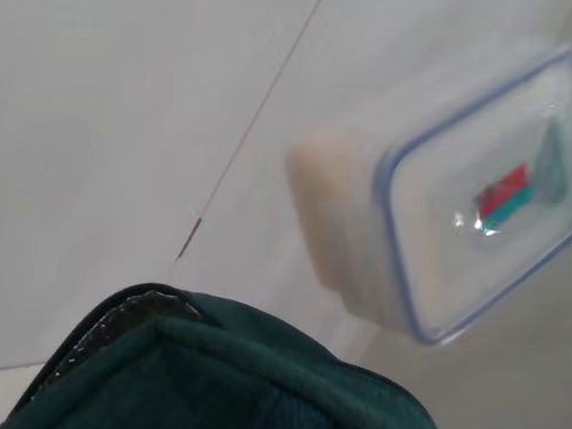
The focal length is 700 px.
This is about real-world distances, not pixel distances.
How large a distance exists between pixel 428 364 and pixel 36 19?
1.250 meters

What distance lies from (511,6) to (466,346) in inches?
27.19

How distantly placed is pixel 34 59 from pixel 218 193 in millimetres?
260

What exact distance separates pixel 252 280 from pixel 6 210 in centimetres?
39.4

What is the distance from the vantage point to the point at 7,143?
0.384 meters

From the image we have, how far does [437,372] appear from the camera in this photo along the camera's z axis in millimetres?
1456

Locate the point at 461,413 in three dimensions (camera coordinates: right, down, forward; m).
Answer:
(0.346, 0.395, 1.435)

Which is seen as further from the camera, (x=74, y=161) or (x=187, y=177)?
(x=187, y=177)

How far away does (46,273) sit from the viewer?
0.472 metres

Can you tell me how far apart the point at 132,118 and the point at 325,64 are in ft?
0.805

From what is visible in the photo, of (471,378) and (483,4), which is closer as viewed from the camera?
(483,4)

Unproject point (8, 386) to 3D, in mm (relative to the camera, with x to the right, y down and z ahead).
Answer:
(-189, 118, 481)

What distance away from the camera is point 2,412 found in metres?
0.451

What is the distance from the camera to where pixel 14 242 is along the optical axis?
43.0 centimetres

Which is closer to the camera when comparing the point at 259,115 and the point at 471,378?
the point at 259,115

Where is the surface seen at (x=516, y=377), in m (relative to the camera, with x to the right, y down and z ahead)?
(0.446, 0.316, 1.405)

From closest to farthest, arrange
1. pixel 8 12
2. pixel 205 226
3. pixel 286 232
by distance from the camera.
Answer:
pixel 8 12 → pixel 205 226 → pixel 286 232

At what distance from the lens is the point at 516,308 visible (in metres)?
1.414

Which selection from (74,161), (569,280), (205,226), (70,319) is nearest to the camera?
(74,161)

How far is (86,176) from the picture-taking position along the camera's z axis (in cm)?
45.3

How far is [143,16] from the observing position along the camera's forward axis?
16.58 inches

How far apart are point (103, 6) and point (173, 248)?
0.823 ft

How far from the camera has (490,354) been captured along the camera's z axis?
1.424 metres
